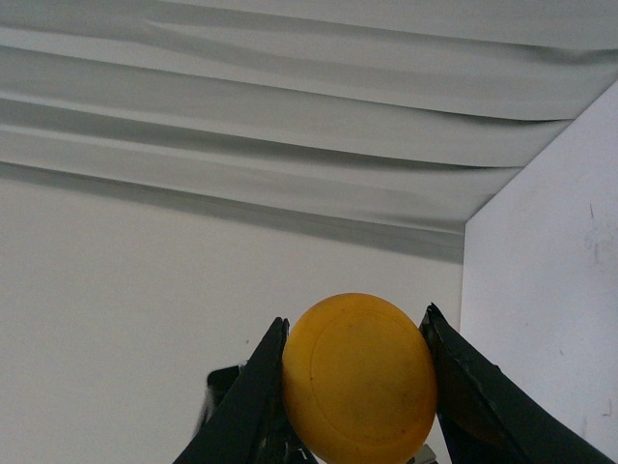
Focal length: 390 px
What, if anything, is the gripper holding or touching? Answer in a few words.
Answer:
A round orange object
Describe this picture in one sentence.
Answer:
A black two-fingered gripper has a round orange object between its fingers, with plain pale surfaces behind it.
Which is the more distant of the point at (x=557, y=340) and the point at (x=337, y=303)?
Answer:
The point at (x=557, y=340)
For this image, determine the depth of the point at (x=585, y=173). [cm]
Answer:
45.7 cm
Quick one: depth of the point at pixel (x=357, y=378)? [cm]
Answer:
7.9 cm
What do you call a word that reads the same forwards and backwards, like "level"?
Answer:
It is called a palindrome.
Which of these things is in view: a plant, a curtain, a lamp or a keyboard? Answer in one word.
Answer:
Curtain
